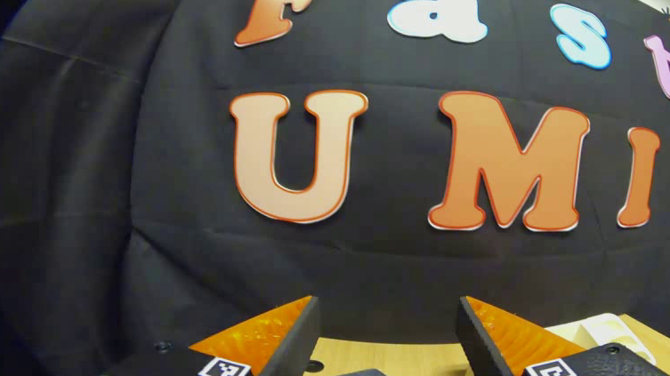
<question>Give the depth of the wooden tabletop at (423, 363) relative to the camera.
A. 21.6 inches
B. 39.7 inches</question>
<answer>A.</answer>
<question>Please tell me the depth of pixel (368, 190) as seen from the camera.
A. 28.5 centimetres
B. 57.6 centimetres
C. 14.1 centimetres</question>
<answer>B.</answer>
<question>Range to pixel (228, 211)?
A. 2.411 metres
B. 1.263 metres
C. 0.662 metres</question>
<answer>C.</answer>
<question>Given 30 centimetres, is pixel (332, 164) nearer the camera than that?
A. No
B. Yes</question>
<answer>A.</answer>
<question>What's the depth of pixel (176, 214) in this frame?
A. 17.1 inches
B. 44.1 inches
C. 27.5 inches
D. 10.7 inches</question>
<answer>C.</answer>
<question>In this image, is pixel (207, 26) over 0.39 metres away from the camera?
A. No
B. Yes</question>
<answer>B.</answer>
